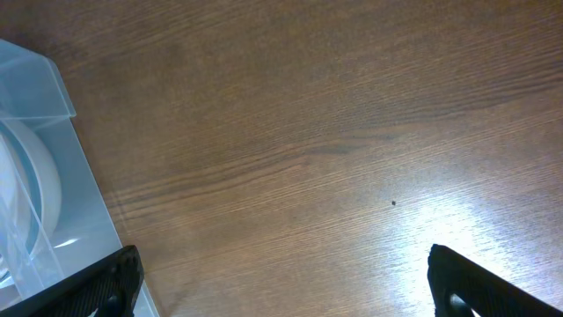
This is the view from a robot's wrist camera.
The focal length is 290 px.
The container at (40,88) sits 35.9cm from the gripper's fingertips.
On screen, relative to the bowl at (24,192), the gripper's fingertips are lower.
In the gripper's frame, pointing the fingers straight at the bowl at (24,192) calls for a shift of 21.9cm to the left and 5.6cm down.
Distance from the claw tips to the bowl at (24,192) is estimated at 26.2cm.
